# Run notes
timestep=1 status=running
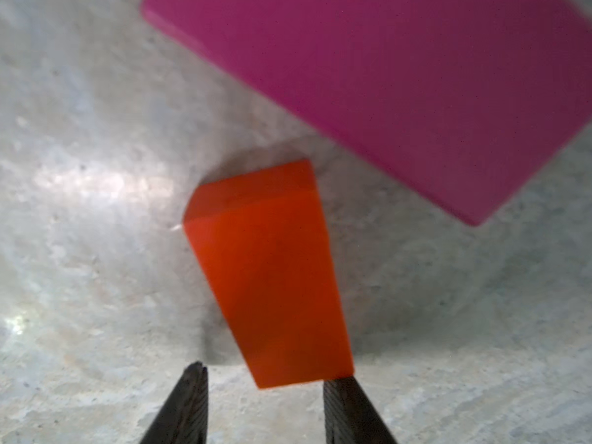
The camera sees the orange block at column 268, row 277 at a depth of seven centimetres.
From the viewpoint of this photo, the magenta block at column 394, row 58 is five centimetres away.
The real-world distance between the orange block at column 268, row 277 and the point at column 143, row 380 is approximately six centimetres.
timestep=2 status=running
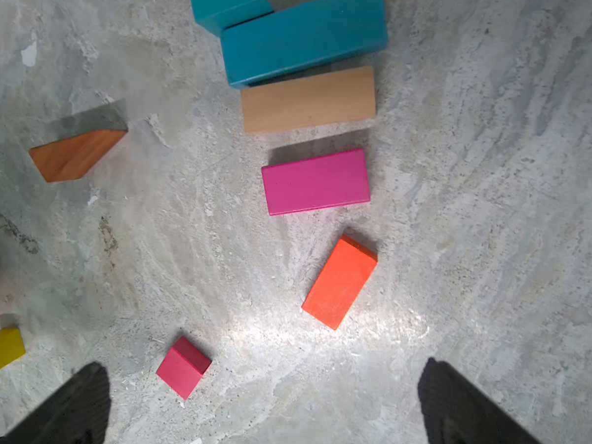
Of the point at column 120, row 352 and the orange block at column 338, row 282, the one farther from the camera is the point at column 120, row 352.
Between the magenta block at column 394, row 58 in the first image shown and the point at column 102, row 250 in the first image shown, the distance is seven centimetres.
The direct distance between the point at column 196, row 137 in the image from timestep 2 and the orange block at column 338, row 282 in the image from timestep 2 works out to thirteen centimetres.
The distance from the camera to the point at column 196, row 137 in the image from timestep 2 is twenty-one centimetres.
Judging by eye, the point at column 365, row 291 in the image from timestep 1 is nine centimetres from the camera.
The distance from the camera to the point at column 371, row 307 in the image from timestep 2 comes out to twenty-one centimetres.
